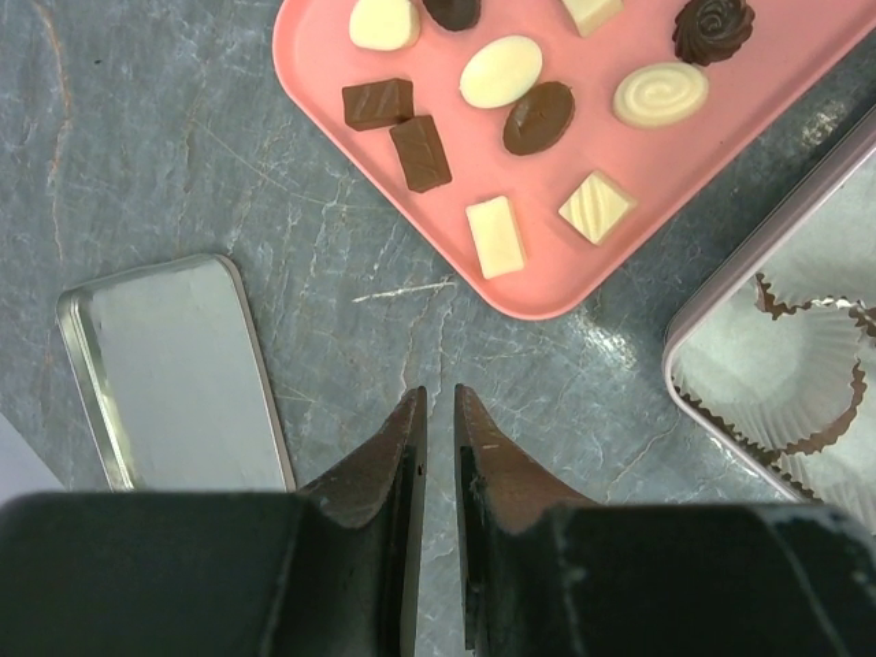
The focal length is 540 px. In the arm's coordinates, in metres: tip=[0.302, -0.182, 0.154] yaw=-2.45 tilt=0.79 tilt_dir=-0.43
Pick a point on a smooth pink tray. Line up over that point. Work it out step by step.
Smooth pink tray: at (661, 164)
Going straight down, the gripper lands at: (552, 320)
Error right in the image ≈ 0.047 m
Error up in the image ≈ 0.074 m
Image right, in the arm's axes = (cos(yaw), sin(yaw)) = (cos(-2.45), sin(-2.45)) = (-0.770, -0.638)
Image up, in the arm's axes = (-sin(yaw), cos(yaw)) = (0.638, -0.770)
Move = error right × image right + error up × image up = 0.047 × (-0.770, -0.638) + 0.074 × (0.638, -0.770) = (0.011, -0.087) m
Goal = tip + move = (0.302, -0.182) + (0.011, -0.087) = (0.313, -0.269) m
Length of the move = √(0.011² + (-0.087)²) = 0.088 m
Lined up to begin with (within 0.02 m)? 0.088 ≥ 0.02, so no
